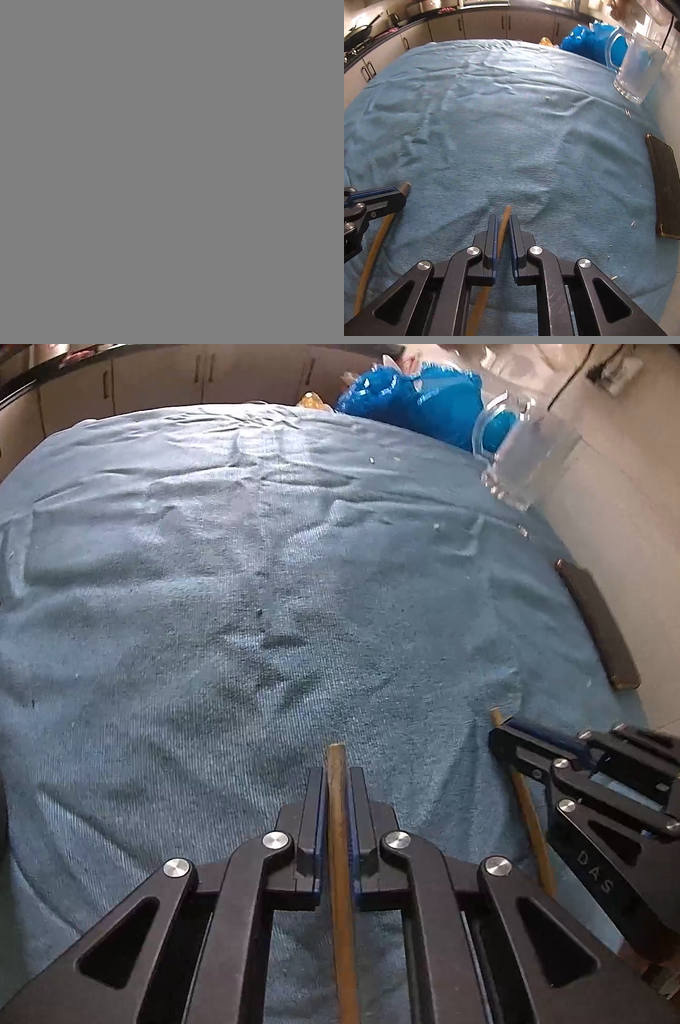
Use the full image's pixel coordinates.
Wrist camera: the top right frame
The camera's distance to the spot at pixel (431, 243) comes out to 0.110 metres.
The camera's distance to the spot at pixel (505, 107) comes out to 0.186 metres.
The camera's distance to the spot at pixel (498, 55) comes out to 0.265 metres.
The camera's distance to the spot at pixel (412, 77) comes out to 0.230 metres.
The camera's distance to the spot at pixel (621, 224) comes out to 0.127 metres.
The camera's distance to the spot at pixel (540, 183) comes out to 0.143 metres.
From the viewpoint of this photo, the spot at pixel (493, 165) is 0.148 metres away.
